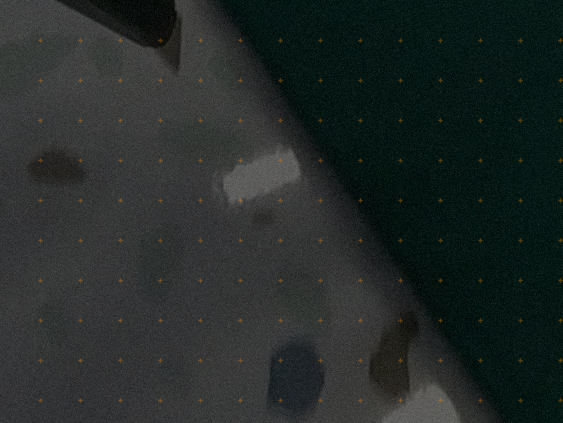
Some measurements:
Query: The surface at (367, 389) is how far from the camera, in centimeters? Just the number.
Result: 16.0
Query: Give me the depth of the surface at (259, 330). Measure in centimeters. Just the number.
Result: 16.1
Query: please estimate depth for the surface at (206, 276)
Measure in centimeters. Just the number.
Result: 16.3
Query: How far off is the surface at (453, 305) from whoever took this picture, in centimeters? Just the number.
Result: 16.9
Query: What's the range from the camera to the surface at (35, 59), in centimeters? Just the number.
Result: 17.7
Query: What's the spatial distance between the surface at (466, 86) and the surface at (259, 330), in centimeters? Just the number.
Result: 8.5
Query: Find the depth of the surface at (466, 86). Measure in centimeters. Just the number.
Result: 19.6
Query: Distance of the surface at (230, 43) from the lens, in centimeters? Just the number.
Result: 19.0
